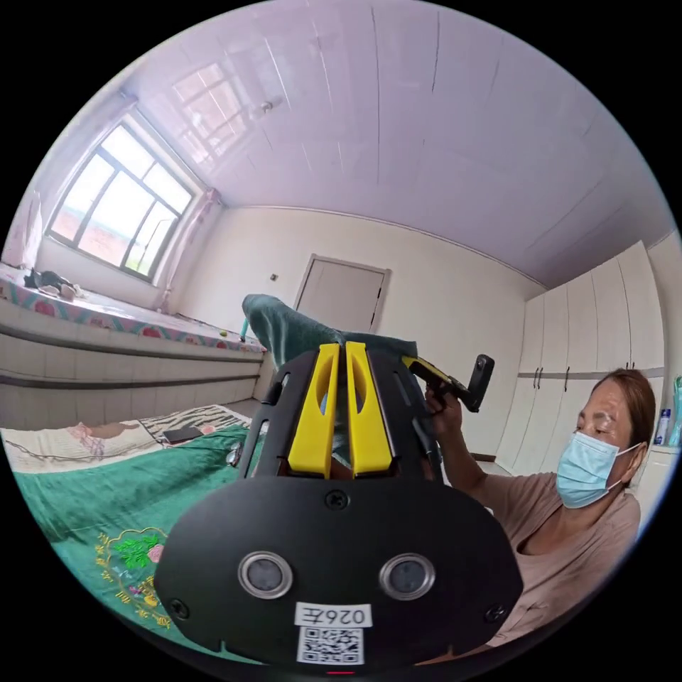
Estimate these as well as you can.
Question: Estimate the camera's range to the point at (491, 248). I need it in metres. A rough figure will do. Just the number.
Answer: 2.2

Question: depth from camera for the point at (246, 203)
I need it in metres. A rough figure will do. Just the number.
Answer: 2.8

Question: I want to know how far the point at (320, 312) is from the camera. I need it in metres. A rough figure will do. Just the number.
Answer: 2.6

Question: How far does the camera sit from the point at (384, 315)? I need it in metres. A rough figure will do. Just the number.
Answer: 2.5

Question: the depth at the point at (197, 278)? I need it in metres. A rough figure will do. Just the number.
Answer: 2.8

